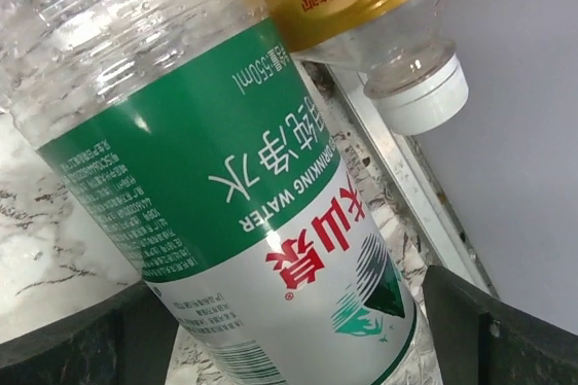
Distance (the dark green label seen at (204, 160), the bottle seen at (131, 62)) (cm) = 2.2
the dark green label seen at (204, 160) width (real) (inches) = 1.4
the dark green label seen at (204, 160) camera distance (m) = 0.085
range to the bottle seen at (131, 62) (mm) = 81
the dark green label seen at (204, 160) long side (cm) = 5.4
